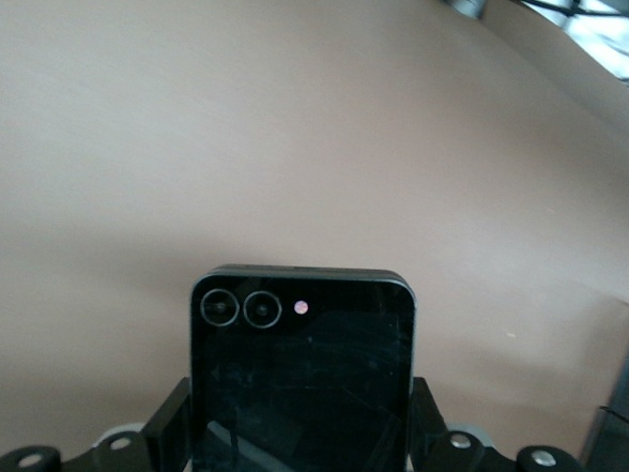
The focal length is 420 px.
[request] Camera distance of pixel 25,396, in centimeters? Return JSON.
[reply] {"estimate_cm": 30.1}
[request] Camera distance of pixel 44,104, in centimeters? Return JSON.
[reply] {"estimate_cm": 28.3}
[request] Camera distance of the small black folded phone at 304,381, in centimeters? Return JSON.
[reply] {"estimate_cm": 13.8}
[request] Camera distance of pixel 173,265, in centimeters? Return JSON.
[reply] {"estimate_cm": 31.9}
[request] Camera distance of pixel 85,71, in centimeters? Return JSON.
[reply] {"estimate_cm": 28.8}
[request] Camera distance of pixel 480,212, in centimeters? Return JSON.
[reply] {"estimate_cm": 39.1}
